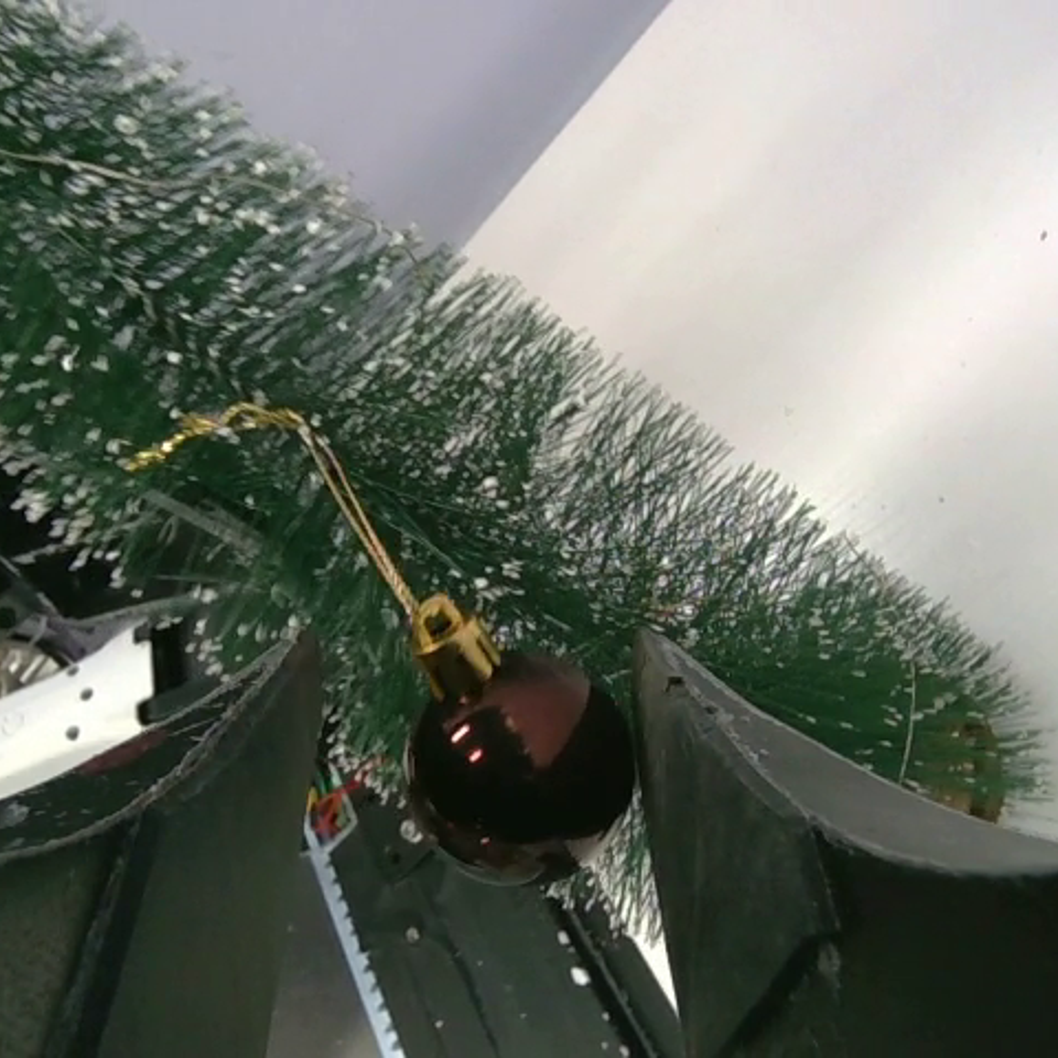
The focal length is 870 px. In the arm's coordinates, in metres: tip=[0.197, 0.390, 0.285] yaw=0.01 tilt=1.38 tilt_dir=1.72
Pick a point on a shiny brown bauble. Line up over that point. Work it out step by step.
Shiny brown bauble: pixel (523, 770)
Spot straight below the gripper: (478, 653)
Error right in the image ≈ 0.011 m
Error up in the image ≈ -0.022 m
Image right, in the arm's axes = (cos(yaw), sin(yaw)) = (cos(0.01), sin(0.01)) = (1.000, 0.010)
Image up, in the arm's axes = (-sin(yaw), cos(yaw)) = (-0.010, 1.000)
Move = error right × image right + error up × image up = 0.011 × (1.000, 0.010) + (-0.022) × (-0.010, 1.000) = (0.011, -0.022) m
Target = tip + move = (0.197, 0.390) + (0.011, -0.022) = (0.208, 0.368) m
Distance to move = √(0.011² + (-0.022)²) = 0.025 m
Lined up to begin with (within 0.02 m)? 0.025 ≥ 0.02, so no
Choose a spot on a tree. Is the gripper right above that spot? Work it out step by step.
Tree: pixel (131, 265)
Spot straight below the gripper: (478, 653)
Error right in the image ≈ -0.026 m
Error up in the image ≈ 0.055 m
Image right, in the arm's axes = (cos(yaw), sin(yaw)) = (cos(0.01), sin(0.01)) = (1.000, 0.010)
Image up, in the arm's axes = (-sin(yaw), cos(yaw)) = (-0.010, 1.000)
Move = error right × image right + error up × image up = -0.026 × (1.000, 0.010) + 0.055 × (-0.010, 1.000) = (-0.027, 0.055) m
Target = tip + move = (0.197, 0.390) + (-0.027, 0.055) = (0.170, 0.445) m
Distance to move = √((-0.027)² + 0.055²) = 0.061 m
Lined up (within 0.02 m)? 0.061 ≥ 0.02, so no
